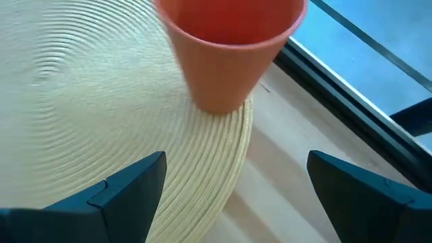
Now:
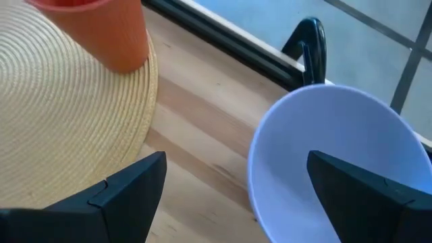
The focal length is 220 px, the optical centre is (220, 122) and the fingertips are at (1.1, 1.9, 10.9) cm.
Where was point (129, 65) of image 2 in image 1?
[224, 107]
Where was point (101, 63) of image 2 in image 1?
[191, 96]
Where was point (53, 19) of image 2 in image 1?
[175, 42]
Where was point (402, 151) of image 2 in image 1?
out of view
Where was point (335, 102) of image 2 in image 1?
out of view
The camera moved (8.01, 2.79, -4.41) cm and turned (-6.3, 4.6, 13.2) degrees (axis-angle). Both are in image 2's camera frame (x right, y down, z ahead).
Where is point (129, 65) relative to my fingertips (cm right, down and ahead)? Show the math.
In image 1: (224, 107)
Lens distortion: small
With the camera's turn undone = (224, 107) rotated by (6.3, -4.6, -13.2) degrees = (200, 84)
Shift in x = 200 - 129 = 71 px
Pixels from centre = 200 - 220 = -20 px
Depth = (focal length * move right - pixels from centre * move ahead) / shift = (220 * 8.01 - (-20) * (-4.41)) / 71 = (1762.2 - 88.2) / 71 = 1674 / 71 = 23.6 cm
Right of the camera = (x - centre x) * depth / focal length = (129 - 220) * 23.6 / 220 = -9.8 cm
Down from the camera = (y - centre y) * depth / focal length = (65 - 122) * 23.6 / 220 = -6.1 cm
Offset = (right, down, depth) - fingertips = (-9.8, -6.1, 23.6) - (1.1, 1.9, 10.9) = (-10.9, -8.0, 12.7) cm
Would the fingertips close on that exact spot? no
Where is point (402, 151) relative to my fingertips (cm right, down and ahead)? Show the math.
In image 1: out of view, so can't triangulate
Depth by eye: about 17.5 cm
Right of the camera: about 14.7 cm
Down from the camera: about 2.4 cm
Offset = (right, down, depth) - fingertips = (14.7, 2.4, 17.5) - (1.1, 1.9, 10.9) = (13.6, 0.5, 6.6) cm
Would the fingertips close on that exact spot? no
